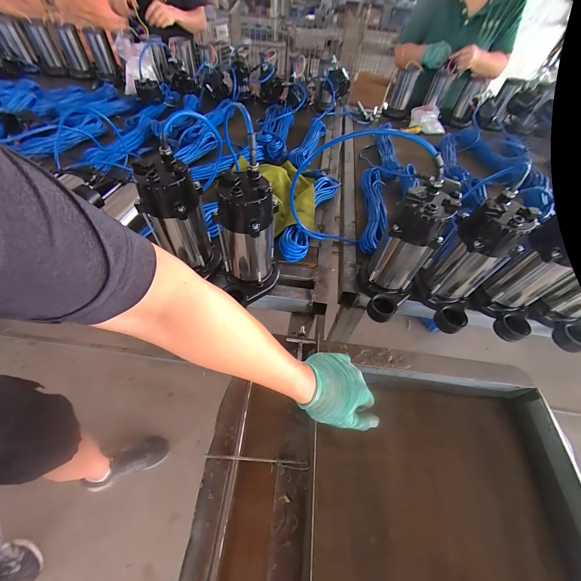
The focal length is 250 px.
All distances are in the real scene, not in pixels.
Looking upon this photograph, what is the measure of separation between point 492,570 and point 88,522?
1.232 metres

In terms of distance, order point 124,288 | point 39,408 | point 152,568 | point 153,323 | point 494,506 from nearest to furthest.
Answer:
point 124,288, point 153,323, point 494,506, point 39,408, point 152,568

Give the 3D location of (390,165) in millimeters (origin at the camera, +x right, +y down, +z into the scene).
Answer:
(348, -434, 885)

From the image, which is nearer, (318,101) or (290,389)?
(290,389)

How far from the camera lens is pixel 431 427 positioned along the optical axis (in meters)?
0.519

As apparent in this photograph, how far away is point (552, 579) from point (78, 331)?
58.61 inches

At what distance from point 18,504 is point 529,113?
8.502 ft

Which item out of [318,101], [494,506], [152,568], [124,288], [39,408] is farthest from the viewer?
[318,101]

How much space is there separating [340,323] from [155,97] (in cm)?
121.1

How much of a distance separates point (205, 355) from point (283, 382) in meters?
0.110

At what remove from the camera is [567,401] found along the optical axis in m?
1.418

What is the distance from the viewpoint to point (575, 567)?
0.359 meters

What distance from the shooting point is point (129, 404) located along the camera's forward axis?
1.149m

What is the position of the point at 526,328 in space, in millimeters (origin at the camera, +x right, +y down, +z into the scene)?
(486, 78, 524)

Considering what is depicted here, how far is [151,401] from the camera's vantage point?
3.868 ft

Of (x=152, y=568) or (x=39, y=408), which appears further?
(x=152, y=568)

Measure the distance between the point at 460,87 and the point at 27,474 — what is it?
210.7 cm

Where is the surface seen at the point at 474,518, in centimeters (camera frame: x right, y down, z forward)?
(30.7, 38.2, 42.6)

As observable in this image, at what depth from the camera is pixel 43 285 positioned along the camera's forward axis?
0.546 ft

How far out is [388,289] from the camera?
0.559 m

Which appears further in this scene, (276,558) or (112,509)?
(112,509)

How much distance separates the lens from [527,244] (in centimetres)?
48.6

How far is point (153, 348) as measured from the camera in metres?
1.092
